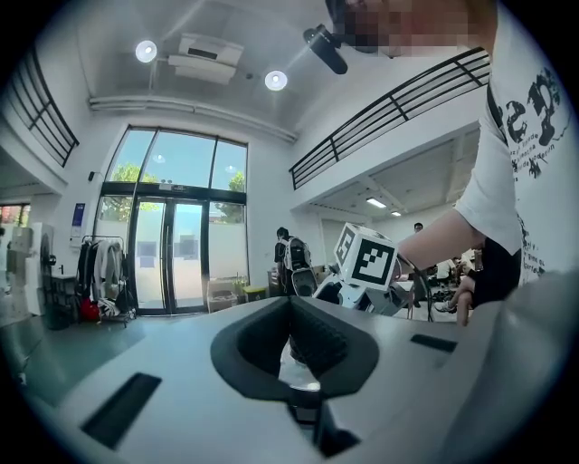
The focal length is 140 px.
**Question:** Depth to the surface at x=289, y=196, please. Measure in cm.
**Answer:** 447.7 cm.

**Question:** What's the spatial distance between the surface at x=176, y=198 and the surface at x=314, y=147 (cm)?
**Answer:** 412.1 cm.

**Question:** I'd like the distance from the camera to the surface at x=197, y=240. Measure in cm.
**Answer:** 291.7 cm.

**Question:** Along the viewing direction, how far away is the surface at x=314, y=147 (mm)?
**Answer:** 3836 mm.

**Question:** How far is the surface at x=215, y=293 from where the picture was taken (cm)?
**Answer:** 236.1 cm.

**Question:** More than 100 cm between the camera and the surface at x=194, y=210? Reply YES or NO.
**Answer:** YES.

